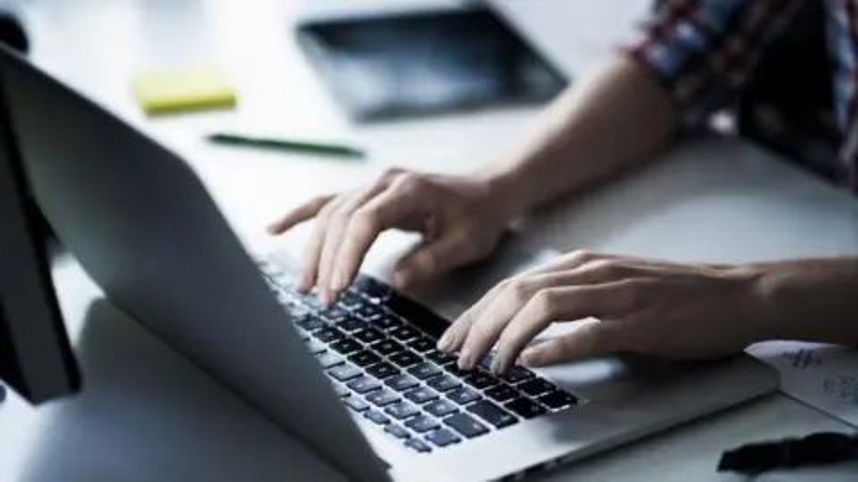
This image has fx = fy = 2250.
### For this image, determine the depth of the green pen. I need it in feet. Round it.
5

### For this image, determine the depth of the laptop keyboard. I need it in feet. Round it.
4

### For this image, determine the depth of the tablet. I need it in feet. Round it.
6

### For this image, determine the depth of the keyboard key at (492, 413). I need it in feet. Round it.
4

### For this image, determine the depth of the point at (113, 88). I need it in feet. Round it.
6

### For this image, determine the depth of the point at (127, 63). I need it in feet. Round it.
6

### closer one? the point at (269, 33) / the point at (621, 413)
point at (621, 413)

